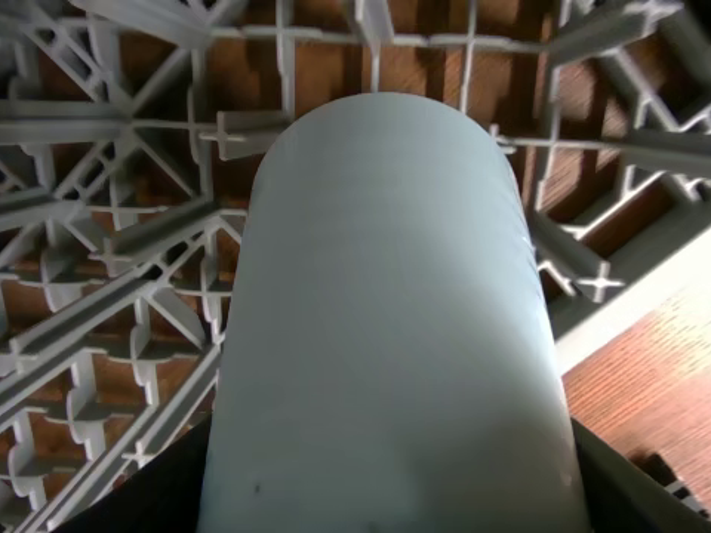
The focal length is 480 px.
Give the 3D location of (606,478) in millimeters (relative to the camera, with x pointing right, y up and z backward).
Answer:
(36, -31, -66)

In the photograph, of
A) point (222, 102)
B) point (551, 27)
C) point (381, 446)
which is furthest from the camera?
point (222, 102)

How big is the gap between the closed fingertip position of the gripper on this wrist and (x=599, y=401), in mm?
213

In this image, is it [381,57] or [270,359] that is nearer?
[270,359]

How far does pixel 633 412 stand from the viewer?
25.9cm

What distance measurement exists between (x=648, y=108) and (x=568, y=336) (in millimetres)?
104

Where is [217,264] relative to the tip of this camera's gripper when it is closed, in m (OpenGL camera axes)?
(-0.072, 0.036, -0.139)

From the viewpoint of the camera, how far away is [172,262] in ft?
0.77

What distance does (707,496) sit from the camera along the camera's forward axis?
274 millimetres

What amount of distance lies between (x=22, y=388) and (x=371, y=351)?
0.22 meters

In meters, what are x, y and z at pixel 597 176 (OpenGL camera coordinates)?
(0.113, 0.042, -0.216)

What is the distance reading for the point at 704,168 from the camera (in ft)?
0.47

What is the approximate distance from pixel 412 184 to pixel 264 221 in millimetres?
29

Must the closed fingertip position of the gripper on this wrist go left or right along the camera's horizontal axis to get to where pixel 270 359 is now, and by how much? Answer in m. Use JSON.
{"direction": "left", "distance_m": 0.019}

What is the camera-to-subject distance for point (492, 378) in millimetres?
68

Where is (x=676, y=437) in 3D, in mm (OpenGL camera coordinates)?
(185, -99, -263)

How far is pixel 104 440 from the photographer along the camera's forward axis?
0.933ft

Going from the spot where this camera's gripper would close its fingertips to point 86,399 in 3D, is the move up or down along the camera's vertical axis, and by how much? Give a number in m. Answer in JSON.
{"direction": "down", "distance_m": 0.037}

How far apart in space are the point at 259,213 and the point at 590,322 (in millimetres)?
173

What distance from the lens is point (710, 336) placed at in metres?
0.24

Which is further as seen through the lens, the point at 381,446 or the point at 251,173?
the point at 251,173

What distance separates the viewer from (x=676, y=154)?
0.16 meters

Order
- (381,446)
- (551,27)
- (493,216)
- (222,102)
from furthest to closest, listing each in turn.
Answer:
1. (222,102)
2. (551,27)
3. (493,216)
4. (381,446)

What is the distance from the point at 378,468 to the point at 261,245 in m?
0.05

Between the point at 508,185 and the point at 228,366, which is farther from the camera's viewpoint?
the point at 508,185

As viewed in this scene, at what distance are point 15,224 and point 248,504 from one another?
202 mm

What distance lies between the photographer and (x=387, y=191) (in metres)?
0.08
